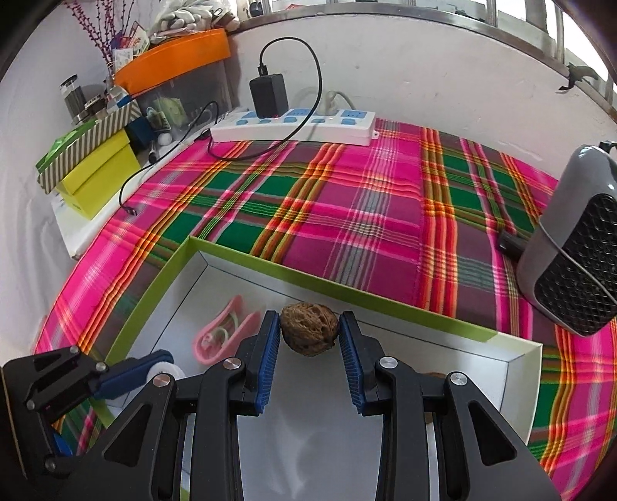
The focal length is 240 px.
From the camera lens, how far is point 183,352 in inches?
5.42

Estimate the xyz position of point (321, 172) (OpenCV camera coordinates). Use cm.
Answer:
(1.6, -9.2, 24.1)

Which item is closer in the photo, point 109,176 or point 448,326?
point 448,326

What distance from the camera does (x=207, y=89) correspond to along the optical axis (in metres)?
0.373

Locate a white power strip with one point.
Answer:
(294, 122)

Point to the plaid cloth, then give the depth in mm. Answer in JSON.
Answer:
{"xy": [347, 200], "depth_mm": 209}

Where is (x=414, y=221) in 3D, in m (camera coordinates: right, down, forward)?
(0.092, -0.031, 0.186)

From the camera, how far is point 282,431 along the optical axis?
0.105m

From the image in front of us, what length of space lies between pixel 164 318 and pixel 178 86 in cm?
42.5

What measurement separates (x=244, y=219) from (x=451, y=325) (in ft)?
0.595

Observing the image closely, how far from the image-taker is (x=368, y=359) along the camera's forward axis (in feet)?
0.262

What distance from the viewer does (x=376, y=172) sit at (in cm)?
23.2

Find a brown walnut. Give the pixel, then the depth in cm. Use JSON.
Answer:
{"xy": [309, 331], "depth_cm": 10.5}

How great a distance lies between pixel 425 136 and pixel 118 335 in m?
0.413

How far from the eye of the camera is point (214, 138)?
1.094ft

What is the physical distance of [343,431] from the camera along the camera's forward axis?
10.2cm

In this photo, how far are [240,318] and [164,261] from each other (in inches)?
4.28

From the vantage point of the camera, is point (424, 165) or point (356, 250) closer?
point (356, 250)

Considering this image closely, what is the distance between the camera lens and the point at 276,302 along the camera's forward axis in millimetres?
153

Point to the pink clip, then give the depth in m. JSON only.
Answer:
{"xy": [222, 335], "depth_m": 0.130}

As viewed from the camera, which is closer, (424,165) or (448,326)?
(448,326)

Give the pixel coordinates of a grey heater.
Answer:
(578, 246)
